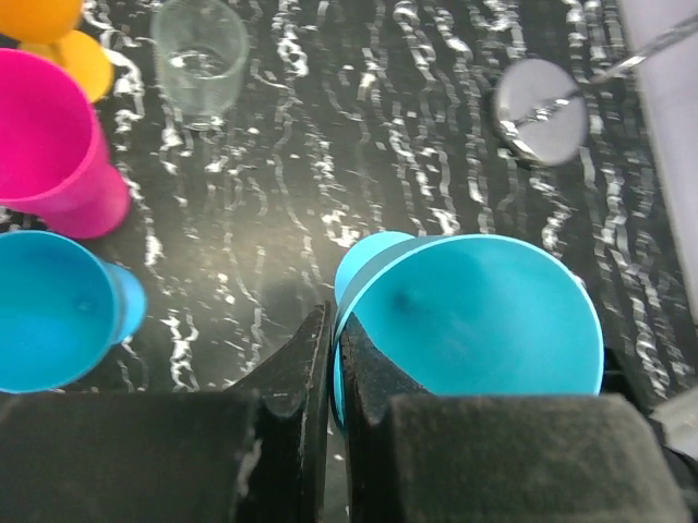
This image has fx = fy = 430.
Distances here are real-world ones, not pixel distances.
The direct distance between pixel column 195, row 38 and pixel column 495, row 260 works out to 0.345 metres.
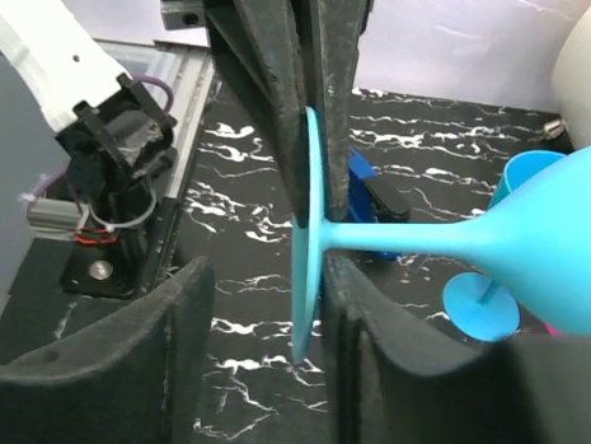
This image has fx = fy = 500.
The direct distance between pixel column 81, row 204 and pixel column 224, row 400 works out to 0.232 metres.
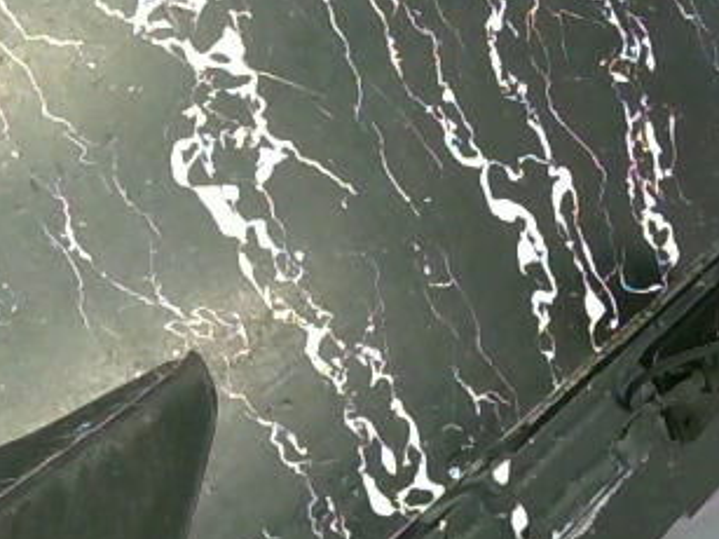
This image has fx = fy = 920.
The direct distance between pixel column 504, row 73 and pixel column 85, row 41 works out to 0.224 metres.
